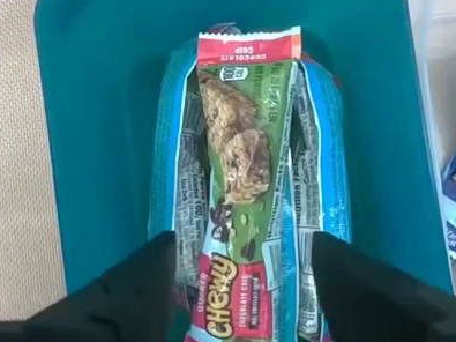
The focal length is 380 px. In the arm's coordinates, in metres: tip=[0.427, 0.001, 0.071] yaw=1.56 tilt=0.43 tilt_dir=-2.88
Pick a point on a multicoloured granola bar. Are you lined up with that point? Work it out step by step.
Multicoloured granola bar: pixel (237, 191)
Going straight down, the gripper lands at: (247, 233)
Error right in the picture ≈ -0.004 m
Error up in the picture ≈ 0.017 m
Picture right, in the arm's axes = (cos(yaw), sin(yaw)) = (cos(1.56), sin(1.56)) = (0.011, 1.000)
Picture up, in the arm's axes = (-sin(yaw), cos(yaw)) = (-1.000, 0.011)
Move = error right × picture right + error up × picture up = -0.004 × (0.011, 1.000) + 0.017 × (-1.000, 0.011) = (-0.017, -0.004) m
Target = tip + move = (0.427, 0.001) + (-0.017, -0.004) = (0.410, -0.003) m
Length of the move = √((-0.017)² + (-0.004)²) = 0.017 m
Lined up (within 0.02 m)? 0.017 < 0.02, so yes
